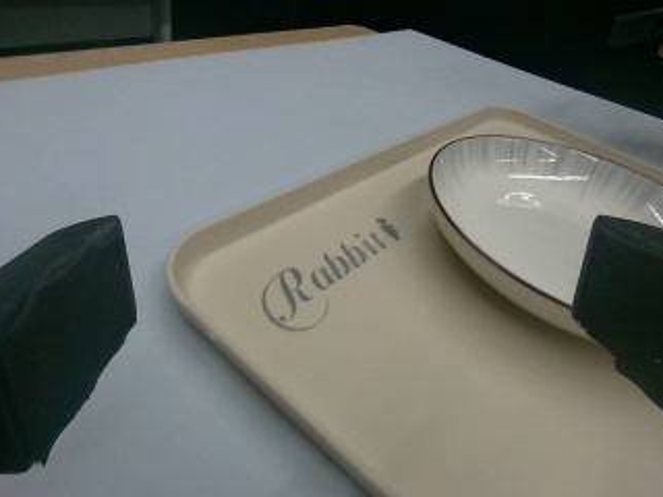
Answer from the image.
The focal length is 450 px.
<question>Camera-wise, the surface at <245, 210> or the surface at <251, 475>, which is closer? Answer in JSON.</question>
<answer>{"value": "surface at <251, 475>"}</answer>
<question>What's the difference between how far the surface at <436, 123> is and how far the surface at <220, 473> is from the camera? Measure in inches. Round it. Answer in JSON.</question>
<answer>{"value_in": 11}</answer>
<question>Which is farther from the spot the photo was taken from, the surface at <630, 295> or the surface at <170, 187>? Answer in JSON.</question>
<answer>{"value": "surface at <170, 187>"}</answer>
<question>I want to know how far the surface at <355, 166> is from the camera. Measure in inches. Round it. Answer in JSON.</question>
<answer>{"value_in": 11}</answer>
